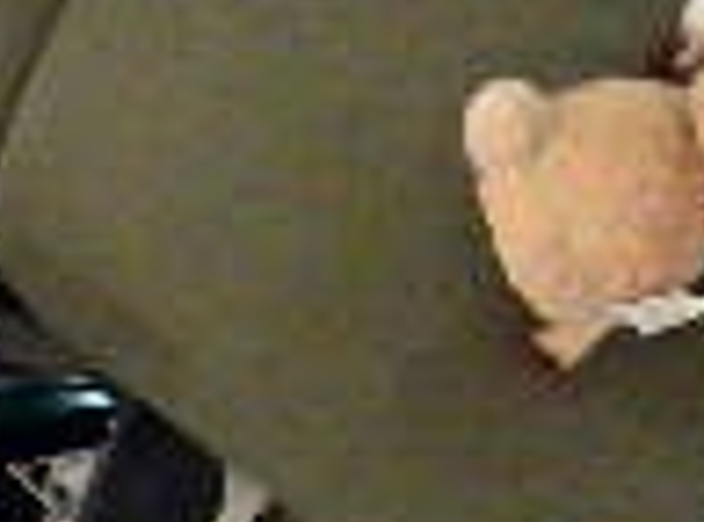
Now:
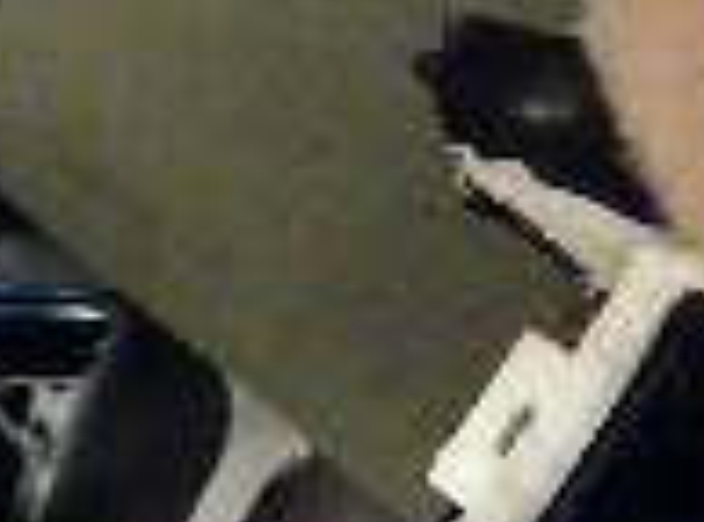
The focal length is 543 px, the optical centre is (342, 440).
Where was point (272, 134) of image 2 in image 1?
[261, 307]
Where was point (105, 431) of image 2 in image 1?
[115, 491]
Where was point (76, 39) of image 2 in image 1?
[90, 194]
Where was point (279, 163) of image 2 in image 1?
[268, 329]
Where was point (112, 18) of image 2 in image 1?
[122, 183]
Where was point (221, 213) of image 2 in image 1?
[226, 360]
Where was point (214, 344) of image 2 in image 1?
[225, 449]
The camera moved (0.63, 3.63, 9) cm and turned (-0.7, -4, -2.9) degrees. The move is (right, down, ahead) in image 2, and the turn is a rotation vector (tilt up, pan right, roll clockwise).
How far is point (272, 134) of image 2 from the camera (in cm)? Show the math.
Same point in image 1: (261, 307)
Lens distortion: too large to triangulate
Estimated depth ≈ 17.2 cm
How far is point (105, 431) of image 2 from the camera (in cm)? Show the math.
Same point in image 1: (115, 491)
Lens distortion: too large to triangulate
Estimated depth ≈ 38.5 cm
